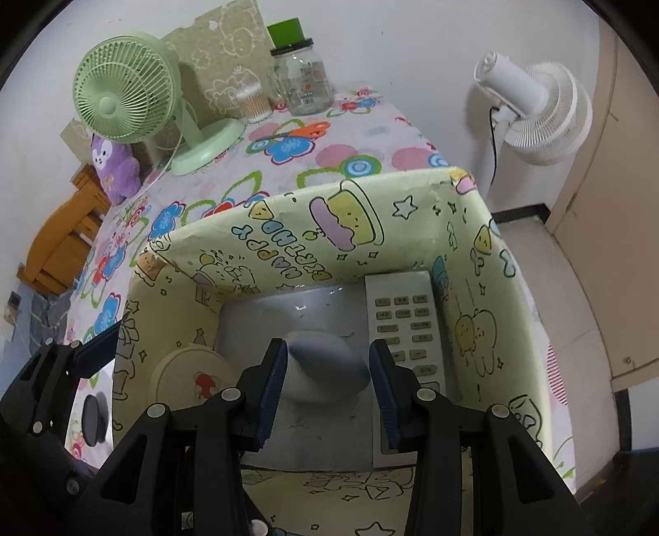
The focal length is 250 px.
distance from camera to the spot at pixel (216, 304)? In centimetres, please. Close to 19.1 centimeters.
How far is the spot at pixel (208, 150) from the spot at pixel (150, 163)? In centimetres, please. Looks like 27.7 centimeters.
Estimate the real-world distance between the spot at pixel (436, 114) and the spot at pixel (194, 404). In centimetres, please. 73.4 centimeters
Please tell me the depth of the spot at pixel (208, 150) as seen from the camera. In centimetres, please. The camera is 37.6 centimeters from the spot at pixel (208, 150).
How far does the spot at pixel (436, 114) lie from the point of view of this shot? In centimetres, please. 51.0 centimeters.
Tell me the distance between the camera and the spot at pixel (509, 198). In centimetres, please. It's roughly 83.5 centimeters from the lens.
